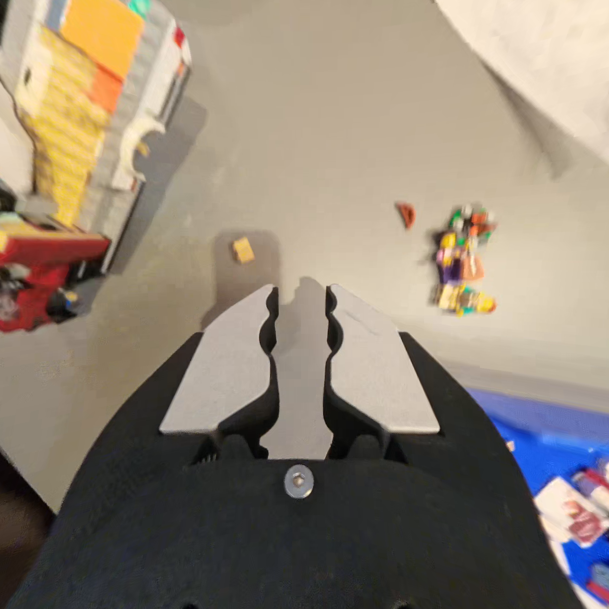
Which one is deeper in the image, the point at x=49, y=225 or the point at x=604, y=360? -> the point at x=604, y=360
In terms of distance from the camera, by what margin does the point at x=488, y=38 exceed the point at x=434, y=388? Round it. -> 4 in
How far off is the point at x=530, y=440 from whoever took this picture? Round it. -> 4 in
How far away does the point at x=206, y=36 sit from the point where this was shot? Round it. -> 7 in
